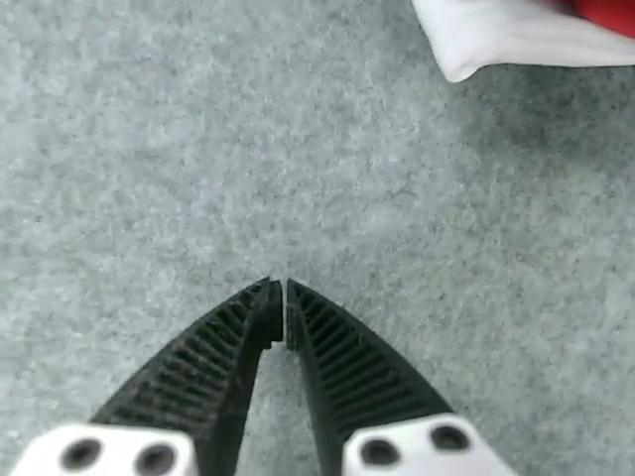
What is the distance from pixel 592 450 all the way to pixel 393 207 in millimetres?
103

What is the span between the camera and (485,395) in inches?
5.58

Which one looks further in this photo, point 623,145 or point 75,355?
point 623,145

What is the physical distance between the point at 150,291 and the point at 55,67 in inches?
2.75

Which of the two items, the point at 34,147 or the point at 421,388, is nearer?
the point at 421,388

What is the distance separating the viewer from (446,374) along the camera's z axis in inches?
5.53

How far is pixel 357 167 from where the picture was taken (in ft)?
0.456

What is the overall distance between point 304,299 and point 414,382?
0.039 m

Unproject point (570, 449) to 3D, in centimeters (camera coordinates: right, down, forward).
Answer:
(8.3, 7.0, 14.5)

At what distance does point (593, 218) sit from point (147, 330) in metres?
0.145

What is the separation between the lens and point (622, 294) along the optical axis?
0.149 metres

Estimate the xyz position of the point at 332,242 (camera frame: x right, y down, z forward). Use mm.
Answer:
(6, 3, 138)

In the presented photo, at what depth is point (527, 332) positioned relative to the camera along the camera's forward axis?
0.144 metres

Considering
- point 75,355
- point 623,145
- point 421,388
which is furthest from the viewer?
point 623,145

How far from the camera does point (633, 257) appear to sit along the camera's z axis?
5.89 inches

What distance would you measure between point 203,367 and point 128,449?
0.024 m

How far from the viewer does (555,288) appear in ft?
0.479

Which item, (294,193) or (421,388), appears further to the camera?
(294,193)

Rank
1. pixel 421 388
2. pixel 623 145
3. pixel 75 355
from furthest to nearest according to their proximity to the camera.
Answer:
pixel 623 145
pixel 75 355
pixel 421 388

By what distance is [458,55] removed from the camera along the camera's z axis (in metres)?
0.123

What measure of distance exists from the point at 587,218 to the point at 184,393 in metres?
0.135

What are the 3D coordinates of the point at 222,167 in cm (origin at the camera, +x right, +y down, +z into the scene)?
(-2.7, -1.9, 13.4)

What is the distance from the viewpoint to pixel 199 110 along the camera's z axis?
134 millimetres
